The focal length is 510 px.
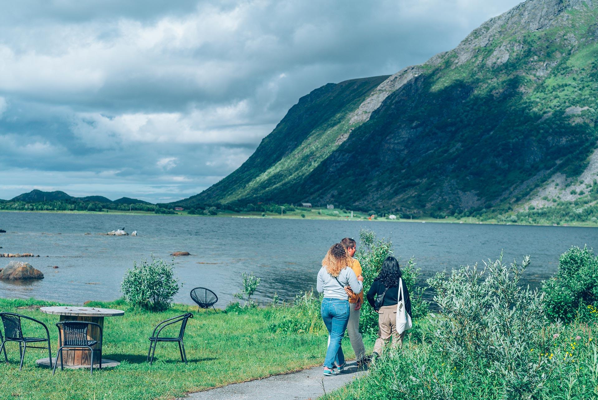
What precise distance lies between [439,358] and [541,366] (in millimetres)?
2111

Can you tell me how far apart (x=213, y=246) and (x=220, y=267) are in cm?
2691

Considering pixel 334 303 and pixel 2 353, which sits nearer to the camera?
pixel 334 303

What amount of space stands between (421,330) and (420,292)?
359 centimetres

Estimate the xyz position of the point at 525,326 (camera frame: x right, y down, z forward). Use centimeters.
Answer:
(310, 173, 698)

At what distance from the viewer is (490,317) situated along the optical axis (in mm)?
7137

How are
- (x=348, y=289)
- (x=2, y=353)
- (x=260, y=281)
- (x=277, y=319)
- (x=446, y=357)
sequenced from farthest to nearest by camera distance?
(x=260, y=281), (x=277, y=319), (x=2, y=353), (x=348, y=289), (x=446, y=357)

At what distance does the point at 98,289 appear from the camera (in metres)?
33.8

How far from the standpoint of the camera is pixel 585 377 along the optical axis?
22.1 feet

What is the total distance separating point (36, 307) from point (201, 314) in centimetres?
665

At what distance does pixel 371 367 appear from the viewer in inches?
337

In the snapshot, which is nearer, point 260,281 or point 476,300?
point 476,300

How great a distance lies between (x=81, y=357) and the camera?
10.6m

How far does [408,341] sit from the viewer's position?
11023 mm

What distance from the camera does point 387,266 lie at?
10.4 metres

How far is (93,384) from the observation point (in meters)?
9.14

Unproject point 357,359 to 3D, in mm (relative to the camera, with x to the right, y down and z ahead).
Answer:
(1234, 3372, 10797)

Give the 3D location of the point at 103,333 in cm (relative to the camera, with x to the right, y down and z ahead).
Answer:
(-575, 391, 1505)

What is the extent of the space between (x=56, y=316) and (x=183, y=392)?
37.8 feet

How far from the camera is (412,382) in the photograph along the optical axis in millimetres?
6840

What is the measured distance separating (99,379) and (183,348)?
2705 millimetres

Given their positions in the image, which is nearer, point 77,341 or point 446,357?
point 446,357

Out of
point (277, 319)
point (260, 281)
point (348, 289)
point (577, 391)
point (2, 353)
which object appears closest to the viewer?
point (577, 391)
